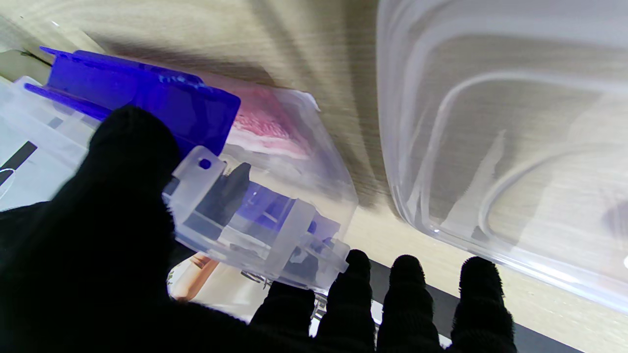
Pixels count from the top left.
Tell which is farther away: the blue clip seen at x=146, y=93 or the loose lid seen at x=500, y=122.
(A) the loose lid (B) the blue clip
(B) the blue clip
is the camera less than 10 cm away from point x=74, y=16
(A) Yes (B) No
(B) No
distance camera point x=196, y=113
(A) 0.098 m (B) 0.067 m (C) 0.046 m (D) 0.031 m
(A) 0.098 m
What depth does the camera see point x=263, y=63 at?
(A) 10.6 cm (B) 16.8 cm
(A) 10.6 cm
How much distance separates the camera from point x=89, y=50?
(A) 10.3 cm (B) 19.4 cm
(B) 19.4 cm
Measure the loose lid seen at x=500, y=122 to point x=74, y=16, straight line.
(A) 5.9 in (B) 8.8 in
(B) 8.8 in
